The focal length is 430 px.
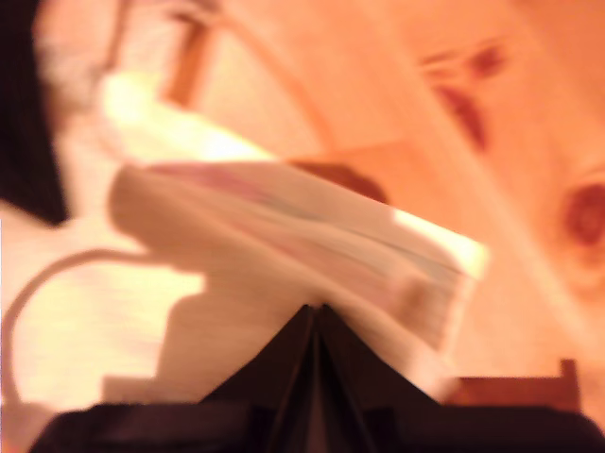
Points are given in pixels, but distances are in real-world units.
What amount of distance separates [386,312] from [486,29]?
0.117m

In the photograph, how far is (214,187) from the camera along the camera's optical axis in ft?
0.519

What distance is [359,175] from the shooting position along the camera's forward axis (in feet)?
0.520

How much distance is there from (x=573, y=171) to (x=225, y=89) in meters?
0.132

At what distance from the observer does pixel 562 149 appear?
158 mm

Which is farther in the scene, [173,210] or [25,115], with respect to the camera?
[173,210]

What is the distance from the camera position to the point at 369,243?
0.153m

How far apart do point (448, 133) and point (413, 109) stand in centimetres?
1.6

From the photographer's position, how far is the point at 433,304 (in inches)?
5.84

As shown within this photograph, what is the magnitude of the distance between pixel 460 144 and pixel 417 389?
4.09 inches

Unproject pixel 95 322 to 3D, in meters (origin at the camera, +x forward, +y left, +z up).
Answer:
(0.147, 0.072, -0.033)

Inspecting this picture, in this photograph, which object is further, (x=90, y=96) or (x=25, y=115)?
(x=90, y=96)

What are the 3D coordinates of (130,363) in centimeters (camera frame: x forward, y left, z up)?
(14.4, 5.9, -4.6)

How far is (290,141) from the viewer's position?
0.162 metres

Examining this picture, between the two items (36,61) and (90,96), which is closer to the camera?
(36,61)

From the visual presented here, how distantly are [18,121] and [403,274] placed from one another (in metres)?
0.131

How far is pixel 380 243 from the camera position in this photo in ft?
0.502

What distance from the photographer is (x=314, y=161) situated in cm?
16.0

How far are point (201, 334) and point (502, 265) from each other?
0.106 meters

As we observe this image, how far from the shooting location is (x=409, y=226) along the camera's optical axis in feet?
0.504

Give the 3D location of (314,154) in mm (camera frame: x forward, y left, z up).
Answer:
(161, -2, 27)
